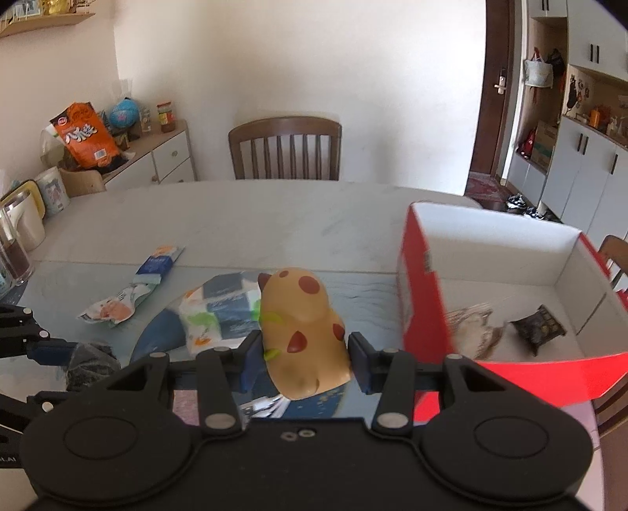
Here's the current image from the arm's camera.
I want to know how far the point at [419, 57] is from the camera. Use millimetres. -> 858mm
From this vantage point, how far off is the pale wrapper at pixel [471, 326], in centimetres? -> 25.5cm
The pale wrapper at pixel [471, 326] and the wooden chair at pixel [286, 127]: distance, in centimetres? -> 103.6cm
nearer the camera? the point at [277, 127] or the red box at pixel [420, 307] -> the red box at pixel [420, 307]
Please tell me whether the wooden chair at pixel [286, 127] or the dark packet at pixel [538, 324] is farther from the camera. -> the wooden chair
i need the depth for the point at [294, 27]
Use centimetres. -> 83.1cm
